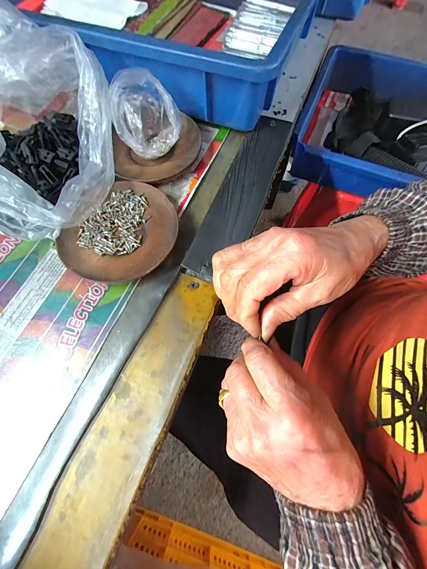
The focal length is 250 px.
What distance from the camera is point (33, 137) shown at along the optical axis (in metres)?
0.292

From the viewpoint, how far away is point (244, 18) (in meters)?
0.371

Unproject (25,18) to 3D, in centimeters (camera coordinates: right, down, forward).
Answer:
(-18.2, -25.7, 24.3)

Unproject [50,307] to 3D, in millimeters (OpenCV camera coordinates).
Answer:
(-154, 22, 237)

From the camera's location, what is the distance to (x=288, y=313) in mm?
184

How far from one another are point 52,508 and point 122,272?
18.3 centimetres

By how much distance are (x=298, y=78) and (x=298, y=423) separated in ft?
1.434

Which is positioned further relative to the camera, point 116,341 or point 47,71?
point 47,71

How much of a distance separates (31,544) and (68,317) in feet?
0.526

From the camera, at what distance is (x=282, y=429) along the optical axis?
13.8 centimetres

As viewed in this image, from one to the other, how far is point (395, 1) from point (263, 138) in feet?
8.384

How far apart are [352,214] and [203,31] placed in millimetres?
369

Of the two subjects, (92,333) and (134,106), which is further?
(134,106)

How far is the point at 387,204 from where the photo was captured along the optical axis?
8.83 inches

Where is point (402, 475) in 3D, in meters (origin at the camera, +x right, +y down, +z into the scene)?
(0.136, 0.138, 0.182)

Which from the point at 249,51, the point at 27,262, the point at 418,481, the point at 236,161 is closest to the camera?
the point at 418,481

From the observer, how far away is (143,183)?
0.878ft

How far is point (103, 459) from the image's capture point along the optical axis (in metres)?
0.192

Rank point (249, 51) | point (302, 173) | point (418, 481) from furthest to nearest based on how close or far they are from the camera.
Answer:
point (302, 173), point (249, 51), point (418, 481)

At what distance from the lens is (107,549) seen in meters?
0.172

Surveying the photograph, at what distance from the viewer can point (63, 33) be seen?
0.786 ft

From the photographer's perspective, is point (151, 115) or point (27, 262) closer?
point (27, 262)

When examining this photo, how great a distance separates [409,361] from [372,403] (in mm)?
50
